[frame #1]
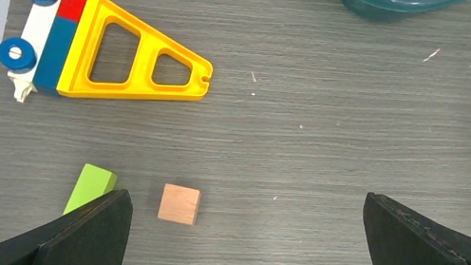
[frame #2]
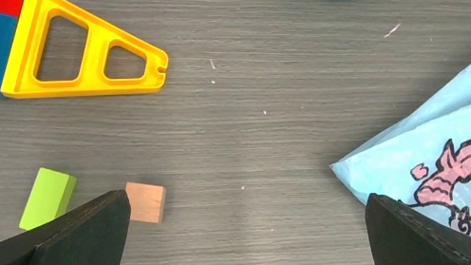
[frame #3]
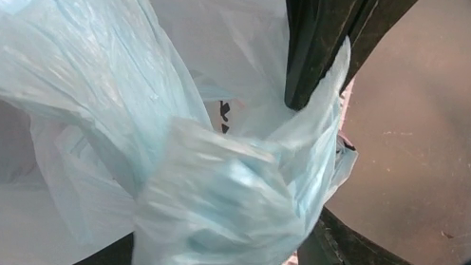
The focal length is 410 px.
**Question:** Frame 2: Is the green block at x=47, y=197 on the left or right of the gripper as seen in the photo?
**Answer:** left

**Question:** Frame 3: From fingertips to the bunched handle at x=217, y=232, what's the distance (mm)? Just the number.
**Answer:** 72

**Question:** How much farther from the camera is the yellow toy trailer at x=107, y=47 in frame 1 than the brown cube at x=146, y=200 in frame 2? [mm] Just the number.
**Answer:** 66

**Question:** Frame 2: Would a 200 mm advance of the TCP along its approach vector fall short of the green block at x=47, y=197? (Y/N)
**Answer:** N

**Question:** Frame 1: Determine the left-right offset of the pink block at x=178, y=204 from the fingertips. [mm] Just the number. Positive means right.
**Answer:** -59

